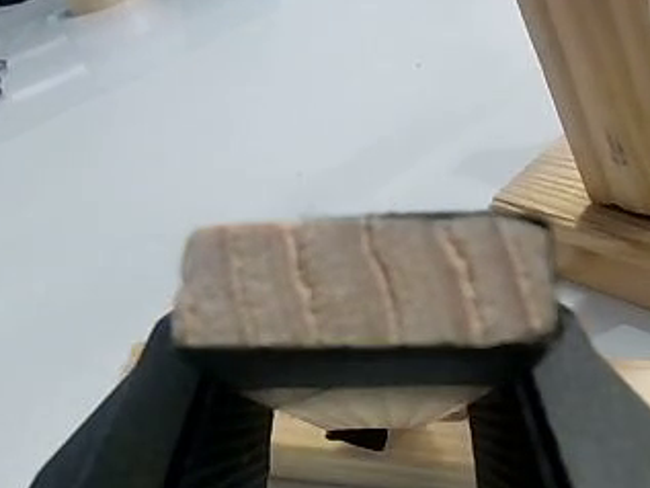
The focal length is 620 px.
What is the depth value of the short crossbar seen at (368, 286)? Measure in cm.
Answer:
5.7
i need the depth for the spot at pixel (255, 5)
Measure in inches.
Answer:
24.1
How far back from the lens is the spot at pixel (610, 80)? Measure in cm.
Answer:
16.1
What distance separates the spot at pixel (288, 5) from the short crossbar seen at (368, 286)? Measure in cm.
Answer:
57.0
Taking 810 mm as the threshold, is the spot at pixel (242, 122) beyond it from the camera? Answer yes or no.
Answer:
No.
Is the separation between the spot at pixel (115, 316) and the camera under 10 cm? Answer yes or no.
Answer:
No.
